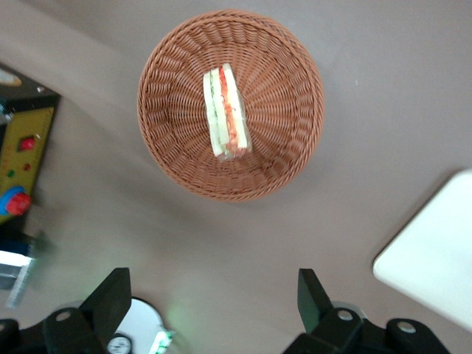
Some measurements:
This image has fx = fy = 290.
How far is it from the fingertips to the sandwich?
The fingertips are 11.2 in from the sandwich.

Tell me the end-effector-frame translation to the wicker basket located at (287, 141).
It's 3.9 in right, 2.5 in up and 13.7 in forward in the gripper's frame.

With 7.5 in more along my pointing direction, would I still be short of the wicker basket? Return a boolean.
true

